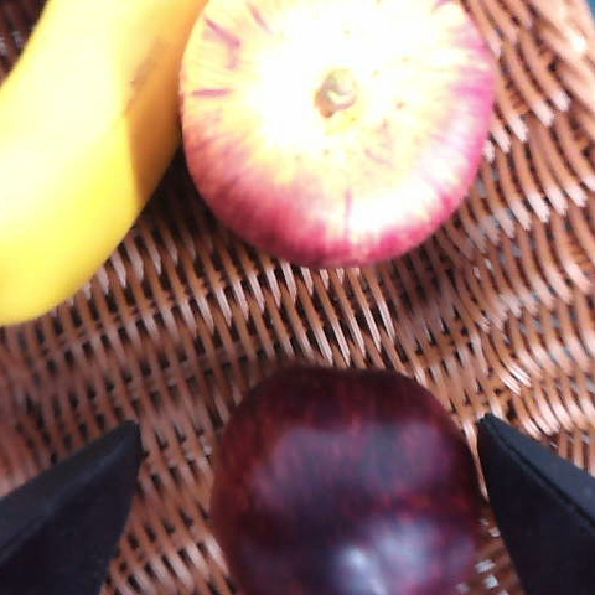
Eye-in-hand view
Input: A crop window is centered on the apple at column 334, row 124. To re-center it on the banana at column 41, row 175, which way should it slide, right or left?
(a) left (b) right
Output: (a) left
Input: In a mirrored, selfie-style preview of this shot, which way from the plum at column 341, row 482 is the banana at column 41, row 175: left or right?
(a) left (b) right
Output: (b) right
